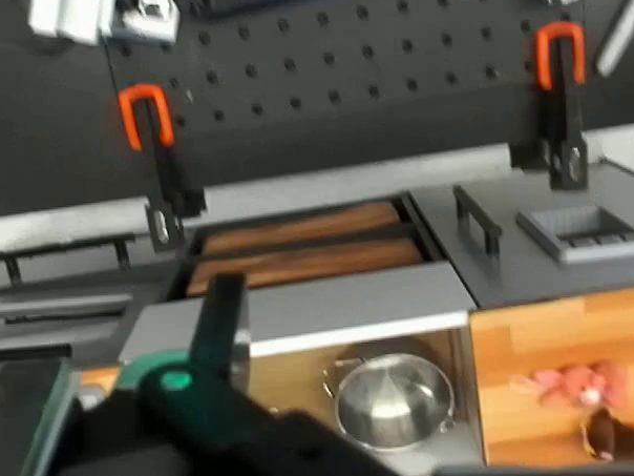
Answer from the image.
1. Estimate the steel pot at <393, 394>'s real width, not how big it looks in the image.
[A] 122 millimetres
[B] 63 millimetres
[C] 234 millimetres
A
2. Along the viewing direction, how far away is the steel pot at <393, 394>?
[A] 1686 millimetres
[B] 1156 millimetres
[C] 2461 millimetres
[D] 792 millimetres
D
